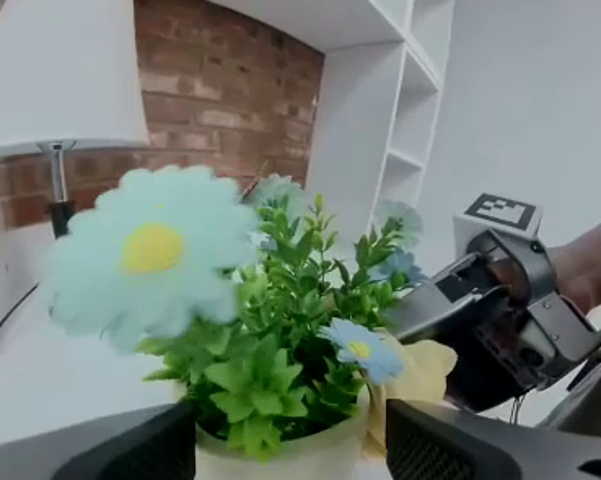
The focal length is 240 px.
(1) With the surface at x=425, y=418 as zero, what's the depth of the surface at x=469, y=126? [centimetres]
Solution: 58.4cm.
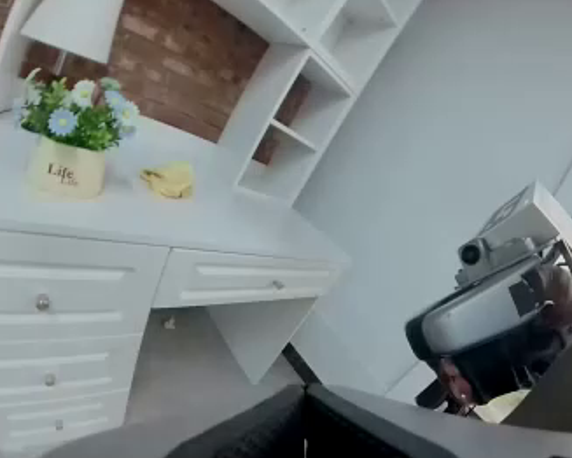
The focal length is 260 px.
(2) With the surface at x=492, y=326 as zero, what's the depth of the surface at x=368, y=30? [centimetres]
Solution: 81.5cm.
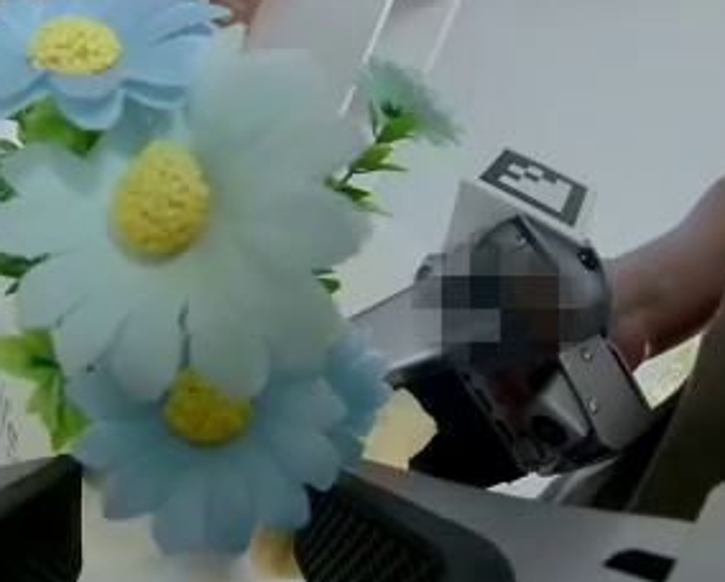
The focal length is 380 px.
(3) With the surface at x=499, y=259 as zero, what's the depth of the surface at x=379, y=228? [centimetres]
Solution: 62.7cm.
